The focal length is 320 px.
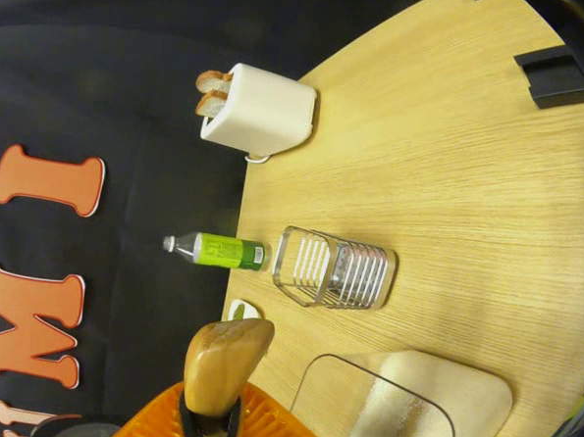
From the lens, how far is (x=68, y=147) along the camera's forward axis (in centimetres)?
61.4

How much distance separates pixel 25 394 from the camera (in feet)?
1.640

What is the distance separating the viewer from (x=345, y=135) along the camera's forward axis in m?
0.480

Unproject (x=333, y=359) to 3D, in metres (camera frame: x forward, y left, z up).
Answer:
(0.395, -0.068, -0.216)

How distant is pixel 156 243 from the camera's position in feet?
2.367

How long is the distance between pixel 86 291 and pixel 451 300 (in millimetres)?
753

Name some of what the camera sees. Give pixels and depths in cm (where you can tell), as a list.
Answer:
- empty wire chopstick holder (336,268)
- pale wooden spoon (223,364): 9.7 cm

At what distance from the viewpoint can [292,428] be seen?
0.089 m

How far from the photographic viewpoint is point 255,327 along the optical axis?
0.363 ft

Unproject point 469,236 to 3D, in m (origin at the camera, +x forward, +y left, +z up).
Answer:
(0.273, -0.178, -0.015)

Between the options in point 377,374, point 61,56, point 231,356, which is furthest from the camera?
point 61,56

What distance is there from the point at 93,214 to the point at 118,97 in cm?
36.4

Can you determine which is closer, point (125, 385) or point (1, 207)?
point (1, 207)

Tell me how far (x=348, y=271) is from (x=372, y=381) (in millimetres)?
156

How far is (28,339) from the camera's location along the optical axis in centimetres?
52.3

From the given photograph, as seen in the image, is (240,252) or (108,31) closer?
(240,252)

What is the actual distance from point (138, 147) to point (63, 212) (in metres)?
0.269

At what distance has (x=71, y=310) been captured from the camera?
1.939ft
